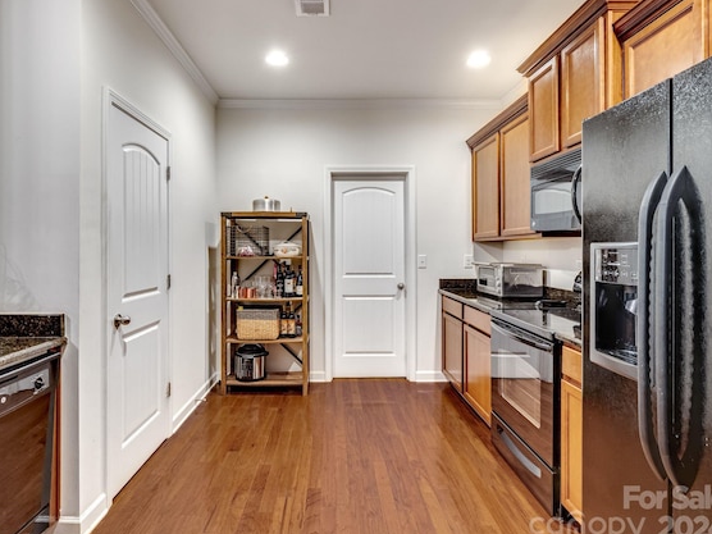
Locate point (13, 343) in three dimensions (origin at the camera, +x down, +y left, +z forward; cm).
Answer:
(31, 139, 164)

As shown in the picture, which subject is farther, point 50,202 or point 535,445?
point 535,445

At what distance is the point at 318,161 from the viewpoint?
12.6ft

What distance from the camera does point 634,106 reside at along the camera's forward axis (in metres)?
1.19

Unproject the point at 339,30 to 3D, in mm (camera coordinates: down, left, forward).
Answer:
(-1539, 105, 2605)

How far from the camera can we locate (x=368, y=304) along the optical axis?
13.1 feet

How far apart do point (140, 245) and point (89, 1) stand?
1193 millimetres

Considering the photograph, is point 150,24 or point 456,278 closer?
point 150,24

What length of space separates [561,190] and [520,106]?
0.84 m

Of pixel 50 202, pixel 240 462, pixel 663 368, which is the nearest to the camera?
pixel 663 368

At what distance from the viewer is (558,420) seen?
6.28 ft

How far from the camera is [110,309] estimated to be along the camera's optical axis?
200cm

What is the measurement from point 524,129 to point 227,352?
9.73 ft

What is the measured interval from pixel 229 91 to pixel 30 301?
2556 millimetres

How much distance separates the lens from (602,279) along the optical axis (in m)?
1.32

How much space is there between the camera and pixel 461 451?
261 centimetres

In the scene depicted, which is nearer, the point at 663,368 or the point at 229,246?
the point at 663,368

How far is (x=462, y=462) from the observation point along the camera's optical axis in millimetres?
2480

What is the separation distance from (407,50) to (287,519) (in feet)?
9.77

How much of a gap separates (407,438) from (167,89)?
2.84 meters

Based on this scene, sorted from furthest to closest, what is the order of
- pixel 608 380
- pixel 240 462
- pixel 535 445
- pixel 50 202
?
pixel 240 462
pixel 535 445
pixel 50 202
pixel 608 380

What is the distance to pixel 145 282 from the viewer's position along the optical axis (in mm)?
2380

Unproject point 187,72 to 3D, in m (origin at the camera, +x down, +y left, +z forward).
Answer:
(-1.48, 1.28, 3.03)
